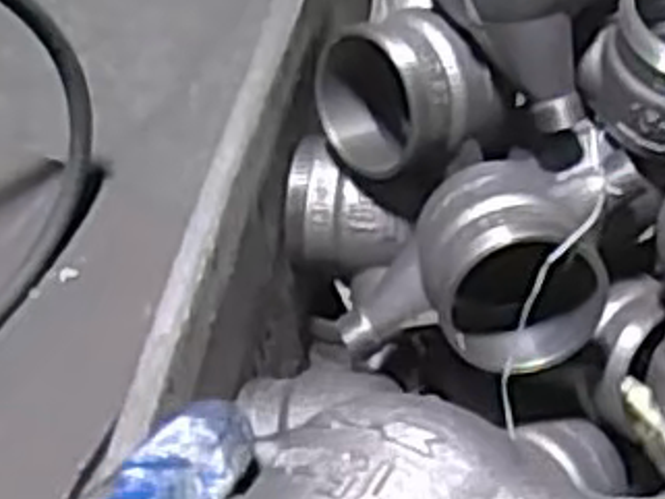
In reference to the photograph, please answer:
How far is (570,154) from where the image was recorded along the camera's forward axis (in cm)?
65.8

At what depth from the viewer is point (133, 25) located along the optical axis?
103.8cm

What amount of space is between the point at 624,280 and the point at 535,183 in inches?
3.63

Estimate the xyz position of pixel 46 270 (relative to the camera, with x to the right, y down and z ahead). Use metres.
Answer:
(-0.194, 0.014, 0.890)

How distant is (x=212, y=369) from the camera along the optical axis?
61.2cm

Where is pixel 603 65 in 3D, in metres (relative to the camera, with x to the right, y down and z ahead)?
(0.134, -0.091, 0.644)

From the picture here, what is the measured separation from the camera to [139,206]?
36.54 inches

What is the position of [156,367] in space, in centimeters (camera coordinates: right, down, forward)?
(-7.7, 5.1, 57.0)

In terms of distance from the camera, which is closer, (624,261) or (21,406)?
(624,261)

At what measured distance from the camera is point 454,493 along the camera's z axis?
0.280 m

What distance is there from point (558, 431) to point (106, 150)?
17.38 inches

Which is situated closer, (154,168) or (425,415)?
(425,415)

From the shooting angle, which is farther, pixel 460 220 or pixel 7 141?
pixel 7 141

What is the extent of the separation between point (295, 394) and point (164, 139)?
14.38 inches

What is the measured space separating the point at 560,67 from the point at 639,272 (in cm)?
12.0

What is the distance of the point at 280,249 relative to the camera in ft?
2.307

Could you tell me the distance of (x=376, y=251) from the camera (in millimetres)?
689

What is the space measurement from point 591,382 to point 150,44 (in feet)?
1.677

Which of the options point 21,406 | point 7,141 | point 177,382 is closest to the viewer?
point 177,382

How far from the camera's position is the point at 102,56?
1.011 m

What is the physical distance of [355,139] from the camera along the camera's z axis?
0.675 meters

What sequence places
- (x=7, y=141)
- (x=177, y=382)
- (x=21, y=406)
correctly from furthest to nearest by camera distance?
(x=7, y=141) > (x=21, y=406) > (x=177, y=382)

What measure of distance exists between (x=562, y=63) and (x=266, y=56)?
148 mm
